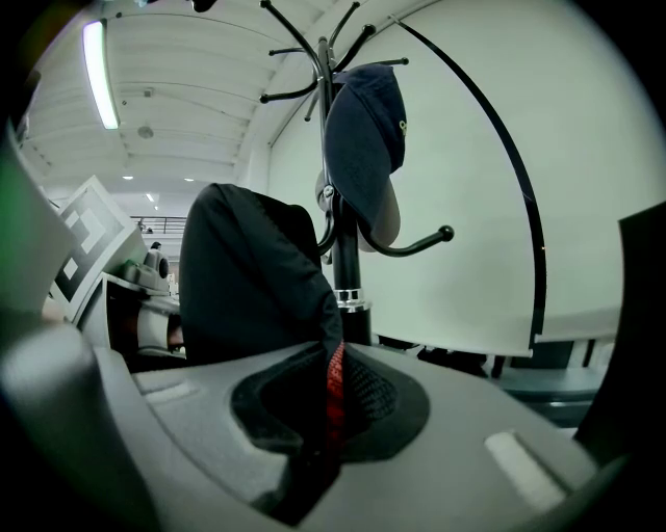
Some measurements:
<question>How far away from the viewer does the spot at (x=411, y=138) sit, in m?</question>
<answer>about 0.447m</answer>
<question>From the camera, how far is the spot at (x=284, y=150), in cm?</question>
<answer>about 127.3cm</answer>
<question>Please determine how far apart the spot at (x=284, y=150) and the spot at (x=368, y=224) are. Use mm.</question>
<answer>about 1620mm</answer>
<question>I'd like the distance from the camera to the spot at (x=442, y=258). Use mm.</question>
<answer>about 409mm</answer>
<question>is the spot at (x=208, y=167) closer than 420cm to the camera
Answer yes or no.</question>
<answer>yes</answer>
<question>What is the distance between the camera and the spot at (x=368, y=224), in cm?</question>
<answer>about 15.8cm</answer>
